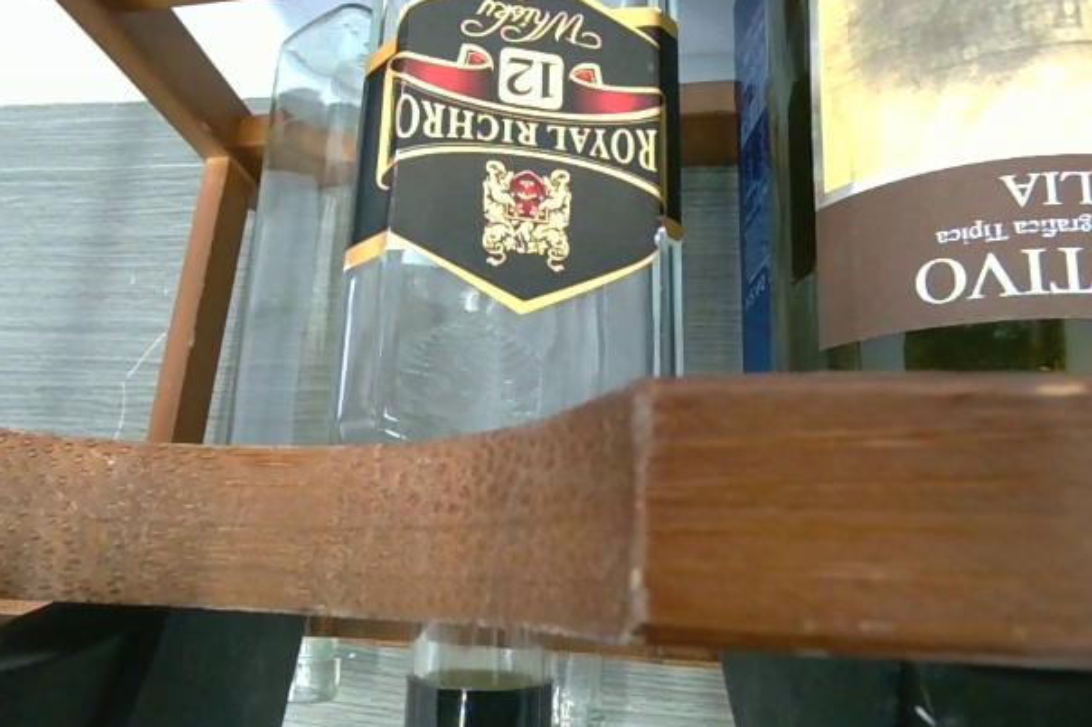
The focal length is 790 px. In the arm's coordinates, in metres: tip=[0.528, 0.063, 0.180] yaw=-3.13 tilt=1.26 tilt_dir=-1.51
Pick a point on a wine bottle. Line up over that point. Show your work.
Wine bottle: pixel (1011, 254)
Spot straight below the gripper: (582, 611)
Gap right in the picture ≈ 0.088 m
Gap up in the picture ≈ 0.030 m
Picture right, in the arm's axes = (cos(yaw), sin(yaw)) = (cos(-3.13), sin(-3.13)) = (-1.000, -0.012)
Picture up, in the arm's axes = (-sin(yaw), cos(yaw)) = (0.012, -1.000)
Move = gap right × picture right + gap up × picture up = 0.088 × (-1.000, -0.012) + 0.030 × (0.012, -1.000) = (-0.088, -0.031) m
Target = tip + move = (0.528, 0.063) + (-0.088, -0.031) = (0.440, 0.032) m
Distance to move = √((-0.088)² + (-0.031)²) = 0.093 m
Lined up before the move (within 0.02 m)? 0.093 ≥ 0.02, so no
